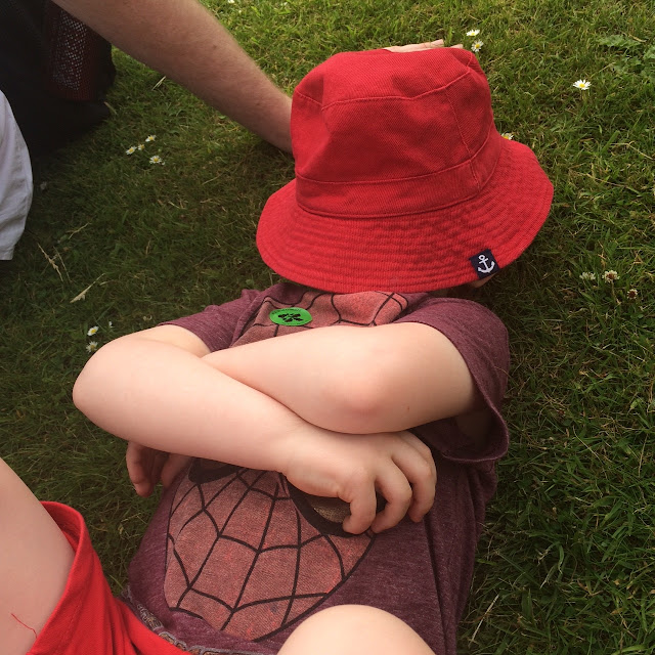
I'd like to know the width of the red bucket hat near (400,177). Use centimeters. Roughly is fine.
Roughly 23 centimeters.

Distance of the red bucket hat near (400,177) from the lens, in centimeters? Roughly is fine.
Maybe 84 centimeters.

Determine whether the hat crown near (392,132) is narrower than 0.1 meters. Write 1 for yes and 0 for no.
0

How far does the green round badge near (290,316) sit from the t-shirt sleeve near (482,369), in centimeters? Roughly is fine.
I'd say 18 centimeters.

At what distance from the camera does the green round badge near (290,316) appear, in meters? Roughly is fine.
Roughly 0.88 meters.

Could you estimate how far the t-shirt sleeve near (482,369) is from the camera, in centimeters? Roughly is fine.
Maybe 80 centimeters.

